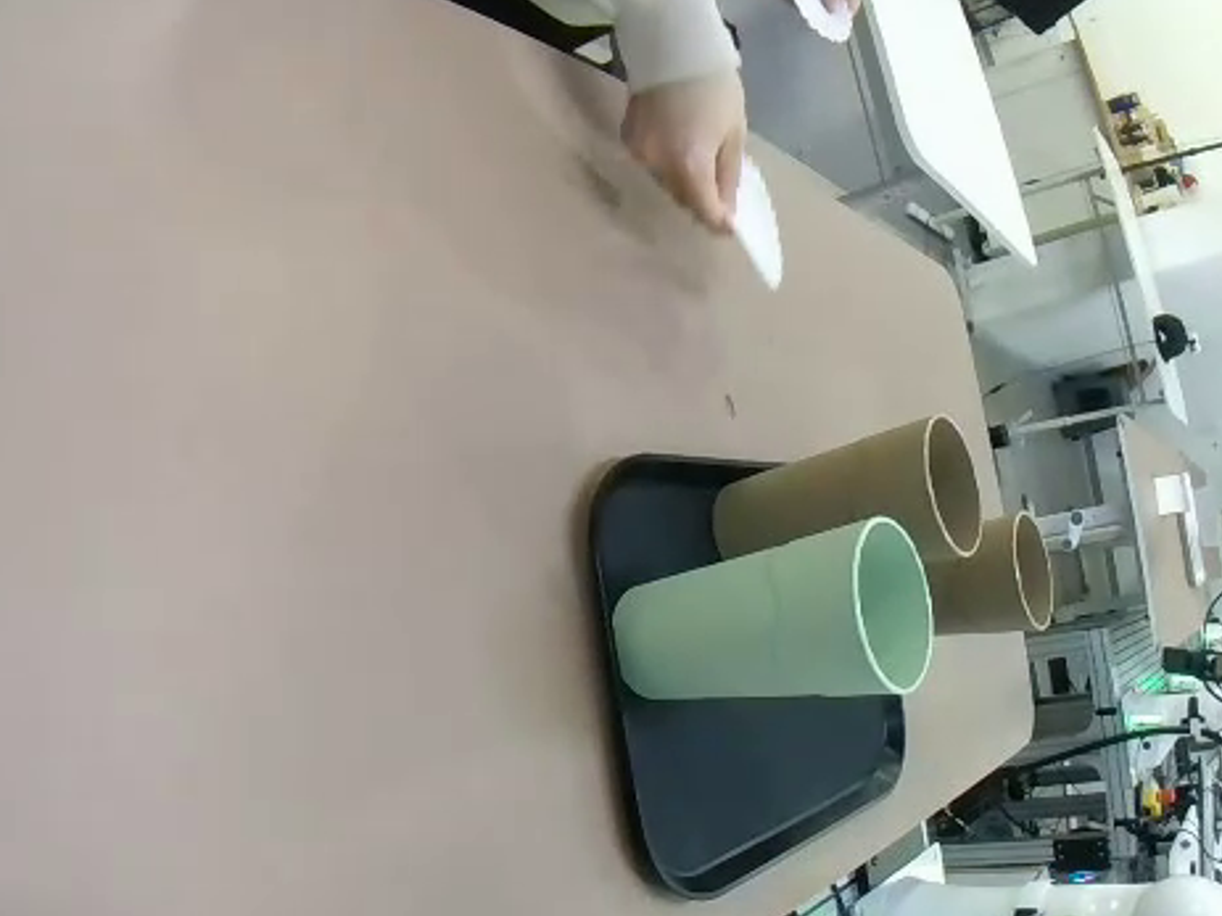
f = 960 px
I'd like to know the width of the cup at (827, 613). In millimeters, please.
72 millimeters
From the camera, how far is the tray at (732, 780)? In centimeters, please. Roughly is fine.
60 centimeters
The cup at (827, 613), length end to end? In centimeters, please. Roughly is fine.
17 centimeters
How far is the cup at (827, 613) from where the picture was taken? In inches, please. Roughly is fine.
17 inches
